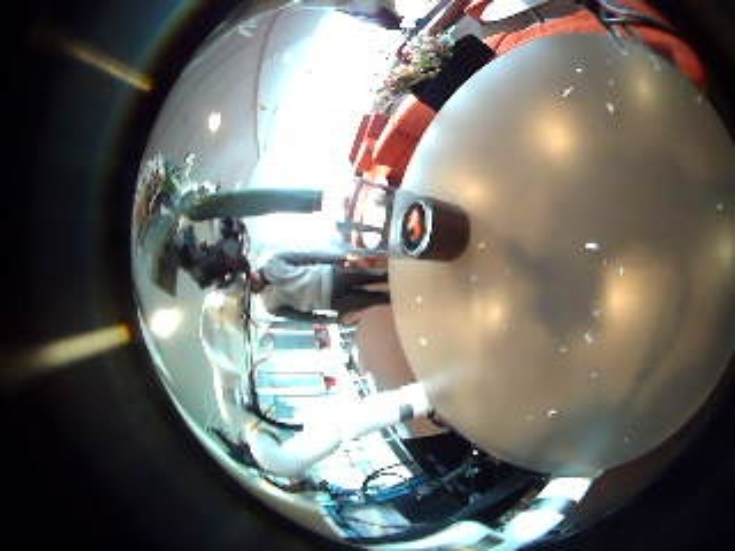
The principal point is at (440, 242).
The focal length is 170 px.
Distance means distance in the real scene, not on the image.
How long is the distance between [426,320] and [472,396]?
19.7 cm

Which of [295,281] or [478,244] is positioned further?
[295,281]

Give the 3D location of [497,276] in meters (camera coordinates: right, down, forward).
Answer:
(0.088, 0.054, 0.261)

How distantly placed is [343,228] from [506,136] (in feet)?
0.997

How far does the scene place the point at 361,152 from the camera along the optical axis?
210.4 centimetres

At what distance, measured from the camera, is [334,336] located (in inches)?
148.92

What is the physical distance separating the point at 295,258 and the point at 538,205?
55.76 inches

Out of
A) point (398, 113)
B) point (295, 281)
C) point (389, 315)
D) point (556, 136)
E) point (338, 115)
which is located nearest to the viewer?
point (556, 136)

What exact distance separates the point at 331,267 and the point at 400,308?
0.916m

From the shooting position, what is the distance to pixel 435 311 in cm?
36.9

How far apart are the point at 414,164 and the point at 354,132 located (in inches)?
209.31

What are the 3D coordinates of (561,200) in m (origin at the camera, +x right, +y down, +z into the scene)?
(0.157, -0.055, 0.193)

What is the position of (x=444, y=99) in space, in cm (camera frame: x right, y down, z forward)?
(1.3, -59.7, 58.9)

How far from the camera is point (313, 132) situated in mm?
3457

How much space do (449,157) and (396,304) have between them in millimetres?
452

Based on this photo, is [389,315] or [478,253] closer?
[478,253]

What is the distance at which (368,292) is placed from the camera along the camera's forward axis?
121.1 centimetres

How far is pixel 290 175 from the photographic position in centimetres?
351.0

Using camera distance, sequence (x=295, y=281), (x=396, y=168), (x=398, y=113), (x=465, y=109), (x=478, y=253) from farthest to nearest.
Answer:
(x=396, y=168) → (x=398, y=113) → (x=295, y=281) → (x=465, y=109) → (x=478, y=253)

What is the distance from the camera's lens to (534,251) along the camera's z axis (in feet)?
0.721

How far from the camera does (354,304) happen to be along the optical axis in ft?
3.691

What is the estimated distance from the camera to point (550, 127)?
20.3 cm

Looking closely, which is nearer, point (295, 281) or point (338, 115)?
point (295, 281)
